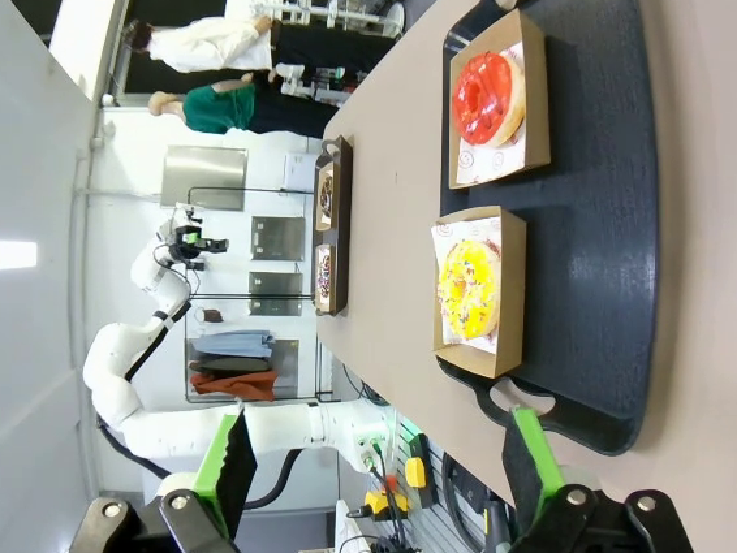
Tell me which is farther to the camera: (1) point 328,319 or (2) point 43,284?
(2) point 43,284

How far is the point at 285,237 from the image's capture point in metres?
4.418

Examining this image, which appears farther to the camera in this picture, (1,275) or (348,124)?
(1,275)

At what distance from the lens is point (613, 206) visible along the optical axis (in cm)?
29.2

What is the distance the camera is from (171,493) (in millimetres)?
91

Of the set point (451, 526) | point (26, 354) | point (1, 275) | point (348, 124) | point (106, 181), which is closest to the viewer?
point (451, 526)

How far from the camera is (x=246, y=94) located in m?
2.752

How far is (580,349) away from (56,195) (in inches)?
154.04

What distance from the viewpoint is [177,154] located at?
13.520 feet

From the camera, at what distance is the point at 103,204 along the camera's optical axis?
390.4 centimetres

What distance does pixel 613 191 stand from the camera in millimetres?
292

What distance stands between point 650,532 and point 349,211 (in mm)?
917

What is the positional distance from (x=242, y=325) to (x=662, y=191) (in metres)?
4.271

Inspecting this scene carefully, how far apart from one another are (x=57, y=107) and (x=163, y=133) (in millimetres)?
1230

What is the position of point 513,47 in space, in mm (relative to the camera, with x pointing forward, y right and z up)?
(352, 121, 193)

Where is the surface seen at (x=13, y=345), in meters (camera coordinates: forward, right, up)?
(2.397, -2.267, -0.421)

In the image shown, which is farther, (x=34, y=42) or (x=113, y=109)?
(x=113, y=109)

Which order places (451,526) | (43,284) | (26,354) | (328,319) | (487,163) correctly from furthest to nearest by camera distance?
1. (43,284)
2. (26,354)
3. (328,319)
4. (451,526)
5. (487,163)

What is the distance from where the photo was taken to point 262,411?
3.406ft

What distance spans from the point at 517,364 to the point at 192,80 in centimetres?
466.0

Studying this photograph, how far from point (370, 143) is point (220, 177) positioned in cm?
372.9

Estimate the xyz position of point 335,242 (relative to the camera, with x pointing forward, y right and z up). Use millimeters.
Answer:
(978, -69, 70)

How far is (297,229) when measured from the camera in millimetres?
4449
